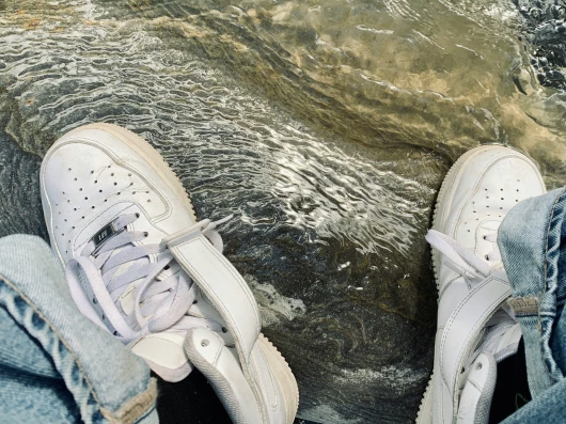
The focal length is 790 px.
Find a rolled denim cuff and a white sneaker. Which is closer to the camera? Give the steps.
Rolled denim cuff: at (536, 278), depth ≈ 51.1 cm
White sneaker: at (473, 282), depth ≈ 66.4 cm
Comparison: 51.1 < 66.4
Answer: rolled denim cuff
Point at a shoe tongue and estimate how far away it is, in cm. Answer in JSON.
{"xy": [164, 355], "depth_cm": 60.8}
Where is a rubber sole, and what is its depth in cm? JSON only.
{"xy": [183, 195], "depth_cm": 73.2}
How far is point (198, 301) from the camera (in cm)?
67.0
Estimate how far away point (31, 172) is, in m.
0.739
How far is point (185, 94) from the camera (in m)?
0.735
